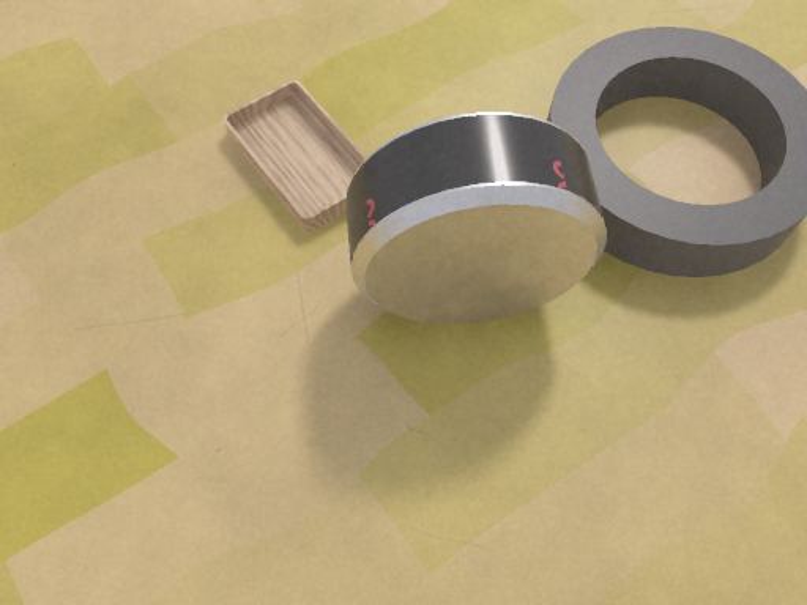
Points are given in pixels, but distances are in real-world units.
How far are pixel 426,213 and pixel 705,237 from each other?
121 millimeters
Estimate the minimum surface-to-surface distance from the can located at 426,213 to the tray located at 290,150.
27 millimeters
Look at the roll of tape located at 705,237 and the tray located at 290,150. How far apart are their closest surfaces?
69 millimeters
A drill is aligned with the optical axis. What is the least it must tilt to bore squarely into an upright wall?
62°
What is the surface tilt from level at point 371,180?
53°
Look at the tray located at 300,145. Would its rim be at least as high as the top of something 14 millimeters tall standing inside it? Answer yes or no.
no
